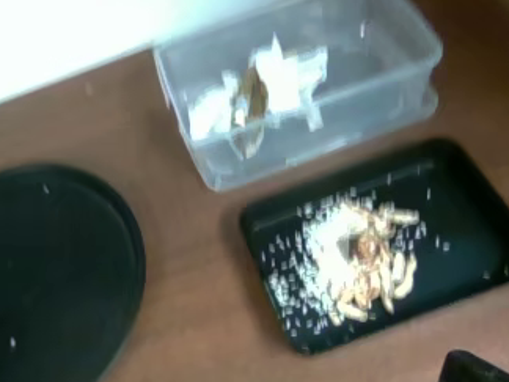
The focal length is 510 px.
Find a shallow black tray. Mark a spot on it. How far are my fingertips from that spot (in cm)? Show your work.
Where the fingertips would meet: pixel (190, 374), depth ≈ 9.5 cm
Shallow black tray: pixel (424, 178), depth ≈ 60.5 cm
Ahead = object depth - fingertip depth = 60.5 - 9.5 = 51.0 cm
Right of the fingertips ≈ 27.8 cm
Down from the fingertips ≈ -4.5 cm
Distance = sqrt(ahead^2 + right^2 + down^2) = sqrt(51.0^2 + 27.8^2 + (-4.5)^2) = 58.3 cm
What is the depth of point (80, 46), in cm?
81.4
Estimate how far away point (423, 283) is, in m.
0.54
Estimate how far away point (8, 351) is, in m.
0.59
